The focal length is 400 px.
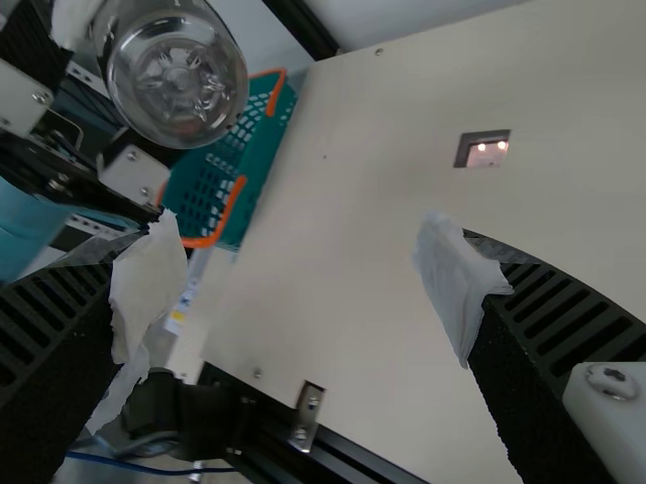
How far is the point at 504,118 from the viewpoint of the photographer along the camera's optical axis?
19.01 inches

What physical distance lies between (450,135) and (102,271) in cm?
50.7

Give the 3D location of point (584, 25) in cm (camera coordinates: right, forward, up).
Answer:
(30.7, 46.1, 25.4)

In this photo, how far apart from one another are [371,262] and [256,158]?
12.22 inches

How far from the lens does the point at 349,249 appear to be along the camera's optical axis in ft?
1.829

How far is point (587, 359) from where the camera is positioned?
0.068 metres

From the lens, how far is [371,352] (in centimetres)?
48.0

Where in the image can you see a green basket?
(230, 170)

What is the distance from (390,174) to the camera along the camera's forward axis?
56.2 cm

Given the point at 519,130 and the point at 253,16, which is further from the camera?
the point at 253,16

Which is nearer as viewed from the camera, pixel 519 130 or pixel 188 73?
pixel 188 73

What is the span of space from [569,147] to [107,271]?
471 mm

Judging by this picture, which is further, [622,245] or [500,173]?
[500,173]

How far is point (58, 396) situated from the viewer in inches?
2.79

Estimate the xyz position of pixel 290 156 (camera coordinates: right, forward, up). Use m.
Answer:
(-0.061, 0.719, 0.153)

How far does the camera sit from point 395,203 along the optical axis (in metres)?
0.538

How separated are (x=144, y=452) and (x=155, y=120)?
0.467 m

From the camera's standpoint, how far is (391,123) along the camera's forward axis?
59.7cm
